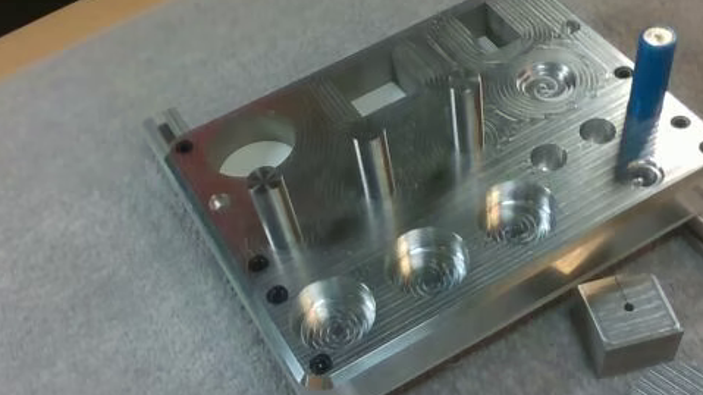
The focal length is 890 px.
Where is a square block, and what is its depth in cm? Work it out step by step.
Location: (631, 328)
Endpoints: (582, 334), (671, 309)
Span in pixels = sqrt((671 - 582)^2 + (334 - 309)^2) = 92 px
Real span: about 4.2 cm
Distance = focal length * real span / span in pixels = 890 * 4.2 / 92 = 40.6 cm
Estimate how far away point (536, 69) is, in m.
0.479
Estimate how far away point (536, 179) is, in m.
0.433
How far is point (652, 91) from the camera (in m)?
0.432
